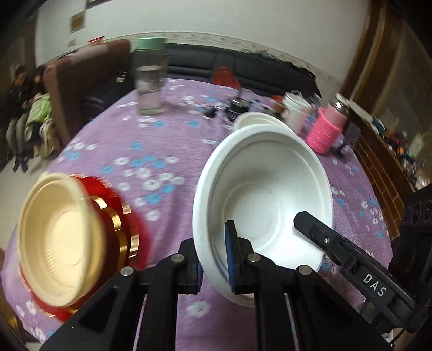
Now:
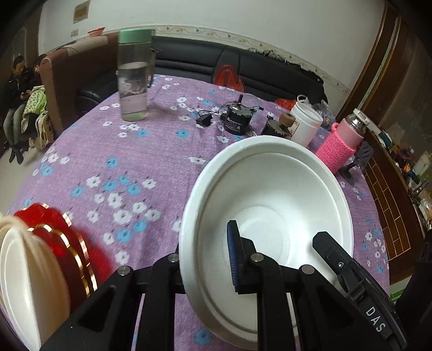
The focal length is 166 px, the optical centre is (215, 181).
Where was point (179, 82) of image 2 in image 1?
[183, 83]
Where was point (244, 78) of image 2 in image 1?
[240, 78]
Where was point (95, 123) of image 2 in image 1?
[114, 118]
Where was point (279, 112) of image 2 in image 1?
[273, 104]
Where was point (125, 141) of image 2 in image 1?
[145, 130]
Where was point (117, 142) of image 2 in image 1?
[138, 131]
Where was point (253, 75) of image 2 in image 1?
[248, 75]
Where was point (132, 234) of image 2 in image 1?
[162, 196]
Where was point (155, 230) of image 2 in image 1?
[181, 192]
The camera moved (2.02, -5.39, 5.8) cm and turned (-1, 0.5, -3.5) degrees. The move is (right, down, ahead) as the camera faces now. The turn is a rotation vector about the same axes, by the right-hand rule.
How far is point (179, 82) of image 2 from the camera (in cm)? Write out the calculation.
Same point in image 1: (183, 83)
Lens distortion: too large to triangulate
Estimated depth ≈ 49.7 cm
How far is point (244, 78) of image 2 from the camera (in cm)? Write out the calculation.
Same point in image 1: (240, 78)
Lens distortion: too large to triangulate
Estimated depth ≈ 114.2 cm
